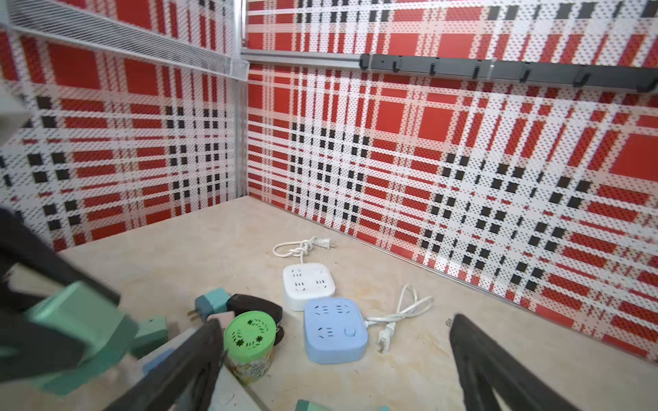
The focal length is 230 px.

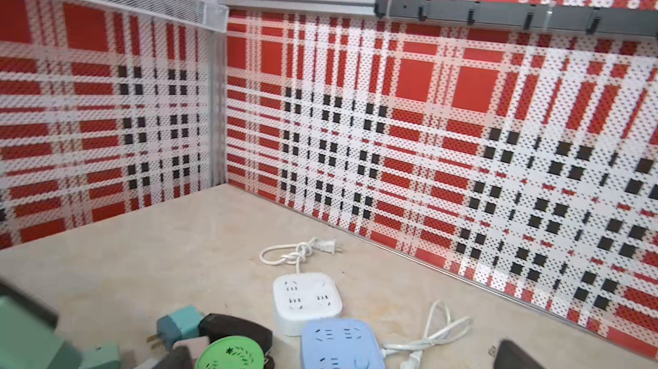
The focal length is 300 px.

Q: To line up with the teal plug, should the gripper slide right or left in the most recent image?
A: left
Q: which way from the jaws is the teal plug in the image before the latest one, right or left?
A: left
